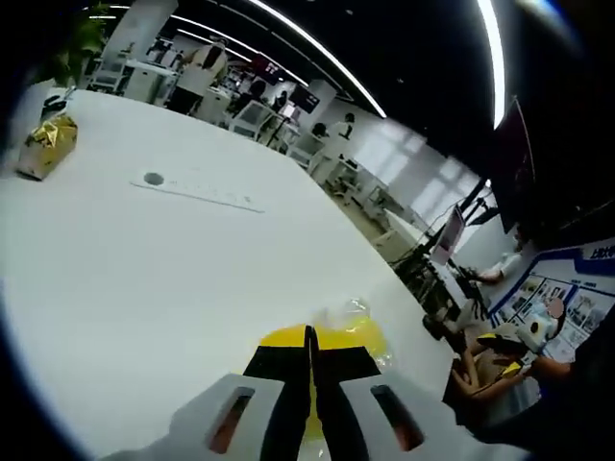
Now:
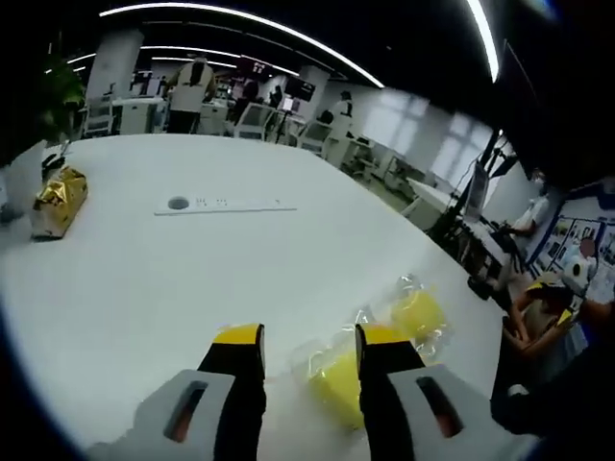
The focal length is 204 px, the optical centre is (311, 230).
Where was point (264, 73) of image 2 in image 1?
[275, 75]
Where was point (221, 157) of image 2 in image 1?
[208, 146]
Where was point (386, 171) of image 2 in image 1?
[367, 198]
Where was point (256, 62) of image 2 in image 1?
[270, 63]
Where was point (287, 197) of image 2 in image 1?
[259, 199]
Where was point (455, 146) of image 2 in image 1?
[440, 188]
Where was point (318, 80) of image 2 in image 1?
[325, 95]
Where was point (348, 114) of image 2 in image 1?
[346, 136]
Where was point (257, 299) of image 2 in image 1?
[203, 289]
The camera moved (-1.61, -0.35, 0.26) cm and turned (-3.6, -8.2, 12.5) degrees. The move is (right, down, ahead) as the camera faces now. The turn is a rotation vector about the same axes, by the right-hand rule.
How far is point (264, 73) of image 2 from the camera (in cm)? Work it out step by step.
In image 1: (275, 75)
Lens distortion: too large to triangulate
Depth by eye ≈ 255.4 cm
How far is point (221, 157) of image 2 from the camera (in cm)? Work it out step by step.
In image 1: (208, 146)
Lens distortion: too large to triangulate
Depth by eye ≈ 58.4 cm
